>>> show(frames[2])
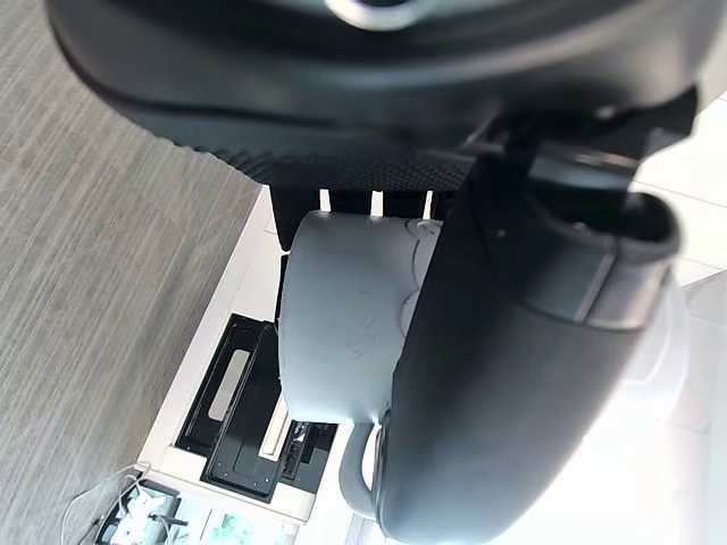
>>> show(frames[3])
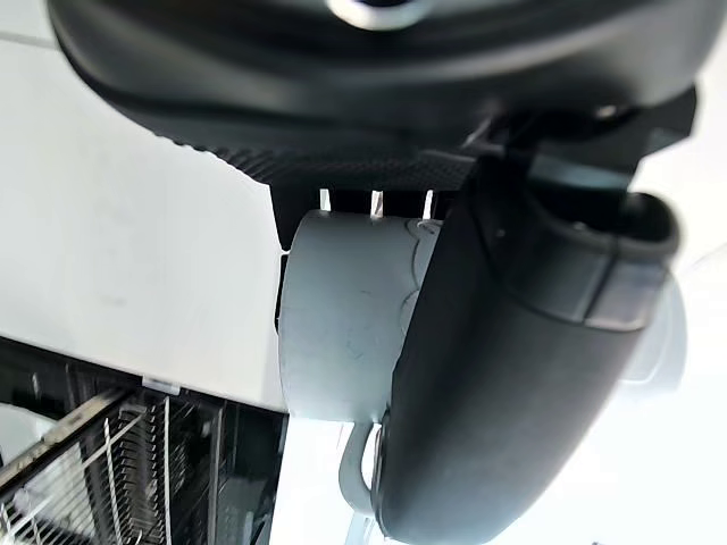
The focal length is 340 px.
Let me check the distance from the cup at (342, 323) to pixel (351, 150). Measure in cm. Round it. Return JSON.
{"result_cm": 4}
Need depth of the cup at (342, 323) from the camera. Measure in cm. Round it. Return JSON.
{"result_cm": 8}
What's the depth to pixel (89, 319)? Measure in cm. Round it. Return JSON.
{"result_cm": 49}
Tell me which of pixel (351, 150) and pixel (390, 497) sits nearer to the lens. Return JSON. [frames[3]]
{"result": "pixel (351, 150)"}
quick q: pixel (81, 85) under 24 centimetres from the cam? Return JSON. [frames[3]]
{"result": false}
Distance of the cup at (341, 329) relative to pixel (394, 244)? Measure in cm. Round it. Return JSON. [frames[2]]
{"result_cm": 3}
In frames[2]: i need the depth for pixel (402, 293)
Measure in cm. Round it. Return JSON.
{"result_cm": 9}
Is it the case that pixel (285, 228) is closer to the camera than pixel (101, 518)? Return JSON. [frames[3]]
{"result": true}
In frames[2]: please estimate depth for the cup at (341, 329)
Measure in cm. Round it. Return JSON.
{"result_cm": 9}
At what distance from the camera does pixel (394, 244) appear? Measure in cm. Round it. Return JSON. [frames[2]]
{"result_cm": 10}
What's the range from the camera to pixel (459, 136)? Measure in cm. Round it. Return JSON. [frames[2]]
{"result_cm": 5}
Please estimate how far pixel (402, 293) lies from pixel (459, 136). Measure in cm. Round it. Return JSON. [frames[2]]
{"result_cm": 4}
